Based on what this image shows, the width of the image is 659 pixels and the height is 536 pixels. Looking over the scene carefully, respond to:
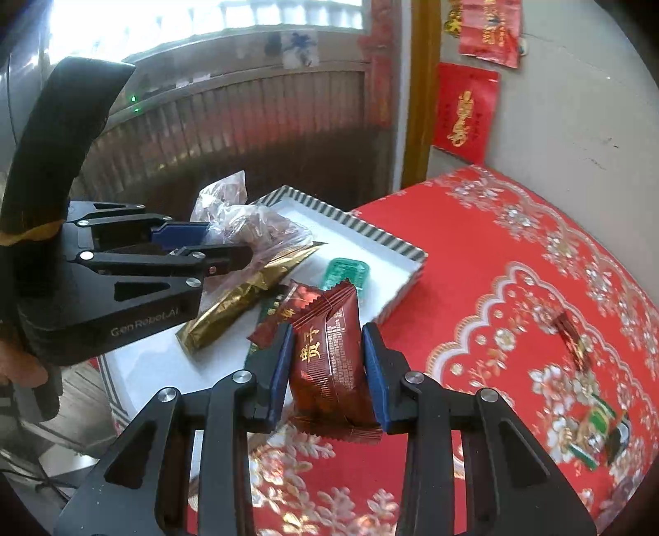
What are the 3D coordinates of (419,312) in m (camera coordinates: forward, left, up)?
(0.242, -0.094, -0.043)

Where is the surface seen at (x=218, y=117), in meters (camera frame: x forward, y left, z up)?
(0.349, 0.184, 0.260)

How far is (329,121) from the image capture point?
48.3 centimetres

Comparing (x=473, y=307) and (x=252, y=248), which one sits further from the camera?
(x=473, y=307)

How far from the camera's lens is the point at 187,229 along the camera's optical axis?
15.3 cm

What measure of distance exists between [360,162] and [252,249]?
1.745ft

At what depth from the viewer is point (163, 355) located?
8.20 inches

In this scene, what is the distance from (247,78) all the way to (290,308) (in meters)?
0.39

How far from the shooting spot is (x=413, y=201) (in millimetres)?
382

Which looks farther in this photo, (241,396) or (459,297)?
(459,297)

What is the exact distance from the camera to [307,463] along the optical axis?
15.0cm

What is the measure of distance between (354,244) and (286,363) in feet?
0.74

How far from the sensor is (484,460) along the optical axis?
0.04 m

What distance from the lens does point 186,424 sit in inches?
2.40

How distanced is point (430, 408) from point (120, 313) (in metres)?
0.11

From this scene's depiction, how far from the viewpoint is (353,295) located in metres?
0.12

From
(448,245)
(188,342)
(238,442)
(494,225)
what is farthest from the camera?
(494,225)

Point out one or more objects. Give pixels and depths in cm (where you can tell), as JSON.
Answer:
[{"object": "dark red snack packet", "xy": [329, 358], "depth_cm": 9.8}, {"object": "green packet", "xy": [344, 273]}, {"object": "clear bag", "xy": [248, 222]}]
